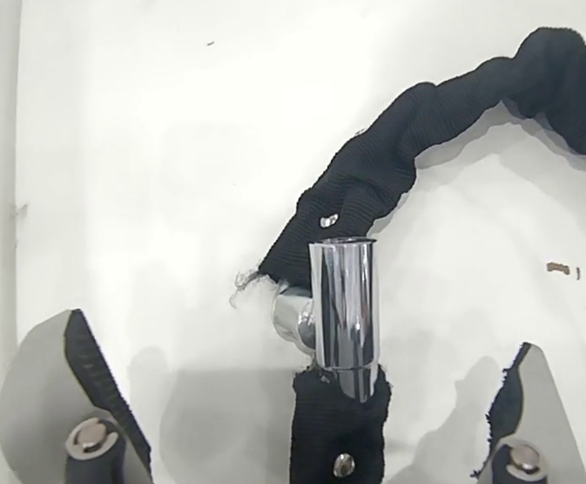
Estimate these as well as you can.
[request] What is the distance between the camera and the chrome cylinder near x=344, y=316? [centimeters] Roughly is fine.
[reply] 11 cm
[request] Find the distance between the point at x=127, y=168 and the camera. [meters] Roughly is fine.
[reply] 0.18 m
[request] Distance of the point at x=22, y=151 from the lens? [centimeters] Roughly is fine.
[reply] 19 cm
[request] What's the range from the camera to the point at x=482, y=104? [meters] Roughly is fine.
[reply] 0.16 m
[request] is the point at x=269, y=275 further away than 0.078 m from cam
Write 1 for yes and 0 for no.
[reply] 1
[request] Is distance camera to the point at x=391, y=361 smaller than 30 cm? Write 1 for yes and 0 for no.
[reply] 1
